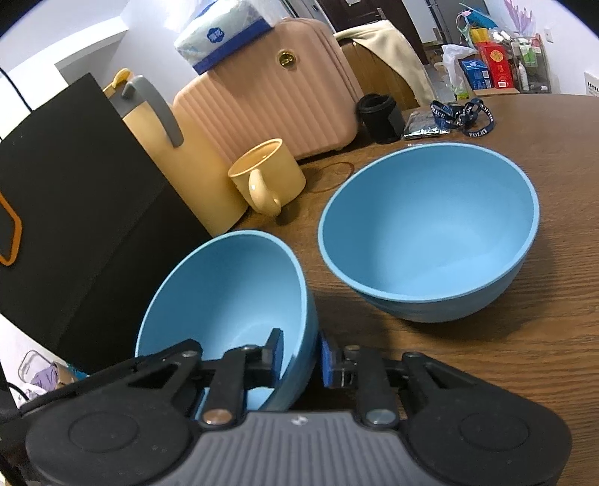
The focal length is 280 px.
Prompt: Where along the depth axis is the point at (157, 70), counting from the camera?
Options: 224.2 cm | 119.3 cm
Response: 224.2 cm

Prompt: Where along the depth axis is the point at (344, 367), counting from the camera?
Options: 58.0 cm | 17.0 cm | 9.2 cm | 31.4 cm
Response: 9.2 cm

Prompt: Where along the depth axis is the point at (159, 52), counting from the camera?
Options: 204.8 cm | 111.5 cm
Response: 204.8 cm

